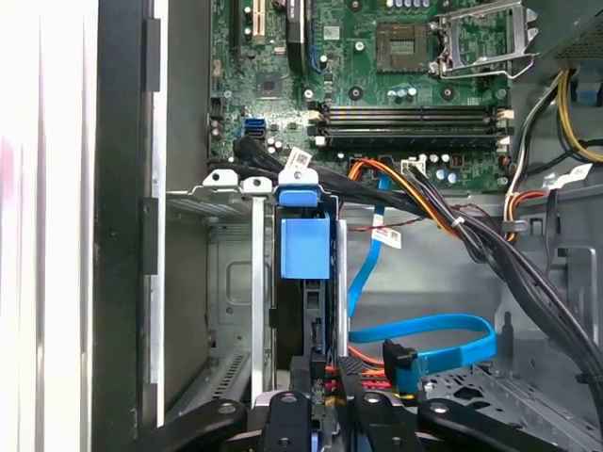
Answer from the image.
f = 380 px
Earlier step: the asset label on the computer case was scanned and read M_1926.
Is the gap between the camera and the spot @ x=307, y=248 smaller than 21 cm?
yes

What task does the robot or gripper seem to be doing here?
Working on parts inside a desktop computer

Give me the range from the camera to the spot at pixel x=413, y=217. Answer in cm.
26.6 cm

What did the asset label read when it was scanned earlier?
M_1926

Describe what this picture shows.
A black gripper reaches into an open computer case with a green circuit board at the top, a blue-latched drive bay in the middle, and bundles of black and coloured cables beside a bright blue flat cable.

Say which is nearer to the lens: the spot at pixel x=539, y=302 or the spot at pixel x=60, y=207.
the spot at pixel x=539, y=302

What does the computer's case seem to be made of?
It seems to be made of grey sheet metal.

